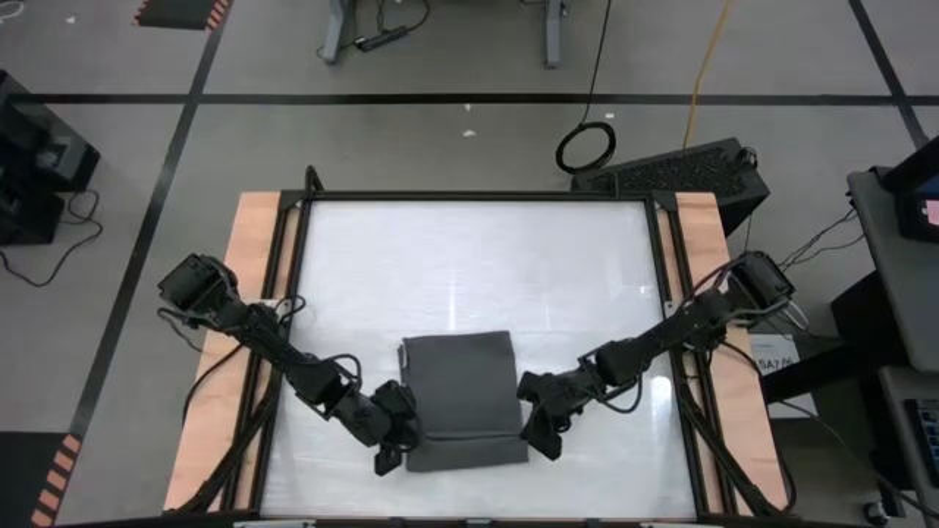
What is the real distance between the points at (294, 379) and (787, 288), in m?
0.738
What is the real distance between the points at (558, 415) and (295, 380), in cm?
44.8
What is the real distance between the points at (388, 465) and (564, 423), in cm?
31.5
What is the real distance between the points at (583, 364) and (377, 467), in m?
0.389
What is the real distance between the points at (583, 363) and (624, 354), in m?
0.068
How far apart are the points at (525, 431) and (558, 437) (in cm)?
9.6
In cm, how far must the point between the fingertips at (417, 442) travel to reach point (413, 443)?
1.6
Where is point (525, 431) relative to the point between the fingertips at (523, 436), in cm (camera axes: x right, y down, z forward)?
0.3, -1.6, -2.0
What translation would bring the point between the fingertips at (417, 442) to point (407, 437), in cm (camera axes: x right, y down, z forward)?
-1.5, -2.4, -4.0
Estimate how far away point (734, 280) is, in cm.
70.2
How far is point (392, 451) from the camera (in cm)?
80.2
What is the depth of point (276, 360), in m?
0.714
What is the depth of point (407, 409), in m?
0.813
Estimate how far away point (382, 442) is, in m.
0.835
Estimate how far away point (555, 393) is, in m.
0.743
